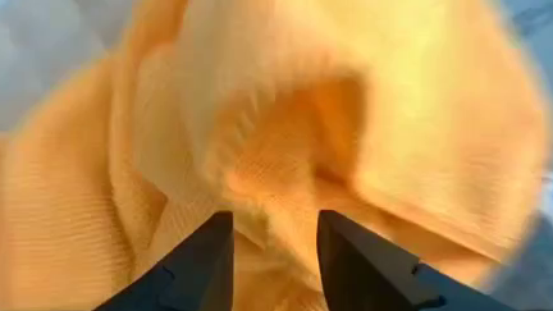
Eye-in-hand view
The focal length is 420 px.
<question>Between point [352, 97] and point [526, 263], what's the distance?
[A] 113 mm
[B] 739 mm
[C] 395 mm
[D] 212 mm</question>
<answer>[D]</answer>
<question>When you look at this photo, can you tell me which of the two, point [328, 243] or point [260, 309], is positioned farther away from the camera that took it?
[A] point [328, 243]
[B] point [260, 309]</question>
<answer>[B]</answer>
<question>Point [156, 4] further away than point [414, 293]?
[A] Yes
[B] No</question>
<answer>[A]</answer>
<question>Let me know whether point [352, 97] is farther from the camera than 90 mm.
[A] No
[B] Yes</question>
<answer>[B]</answer>
<question>Let me know the depth of point [256, 7].
[A] 68 mm
[B] 218 mm
[C] 121 mm
[D] 390 mm</question>
<answer>[C]</answer>
